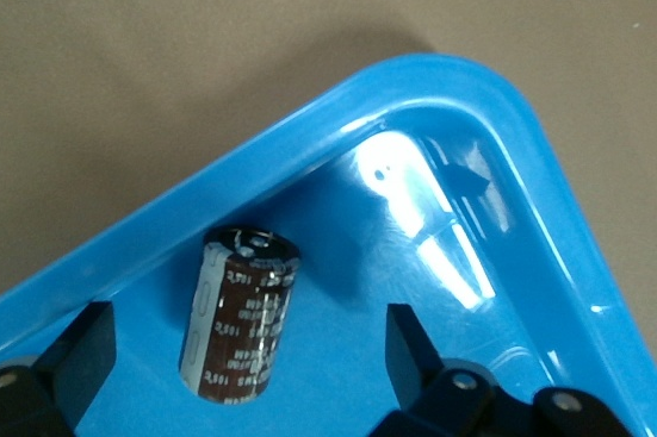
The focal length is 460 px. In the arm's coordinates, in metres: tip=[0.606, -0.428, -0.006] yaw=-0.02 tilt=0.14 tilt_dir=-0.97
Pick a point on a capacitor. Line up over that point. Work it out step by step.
Capacitor: at (249, 264)
Spot straight below the gripper: (250, 330)
Error right in the image ≈ 0.000 m
Error up in the image ≈ 0.039 m
Image right, in the arm's axes = (cos(yaw), sin(yaw)) = (cos(-0.02), sin(-0.02)) = (1.000, -0.020)
Image up, in the arm's axes = (-sin(yaw), cos(yaw)) = (0.020, 1.000)
Move = error right × image right + error up × image up = 0.000 × (1.000, -0.020) + 0.039 × (0.020, 1.000) = (0.001, 0.039) m
Goal = tip + move = (0.606, -0.428) + (0.001, 0.039) = (0.607, -0.389) m
Length of the move = √(0.001² + 0.039²) = 0.039 m
Lined up already (within 0.02 m)? 0.039 ≥ 0.02, so no
